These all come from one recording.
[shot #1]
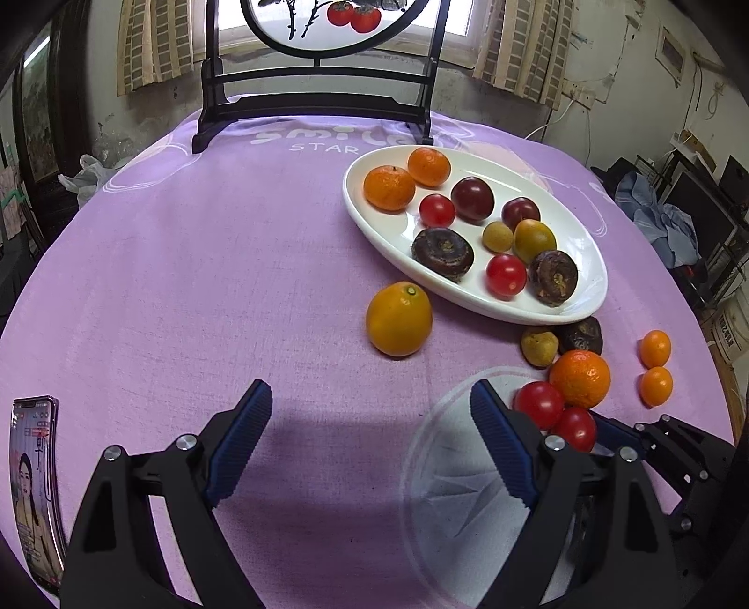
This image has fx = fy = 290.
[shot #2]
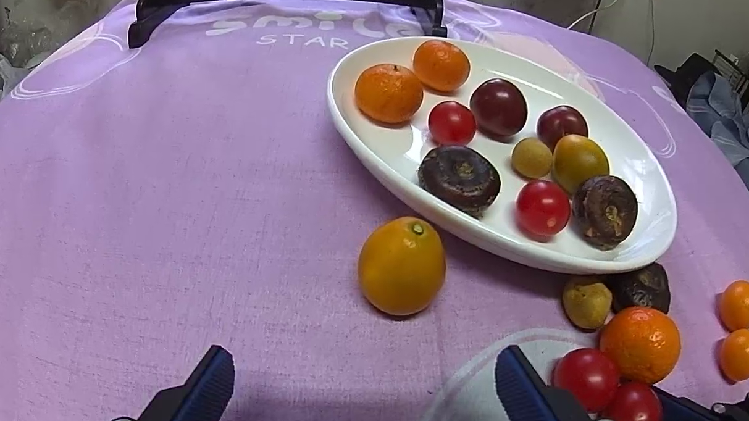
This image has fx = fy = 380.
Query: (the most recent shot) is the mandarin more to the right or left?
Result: right
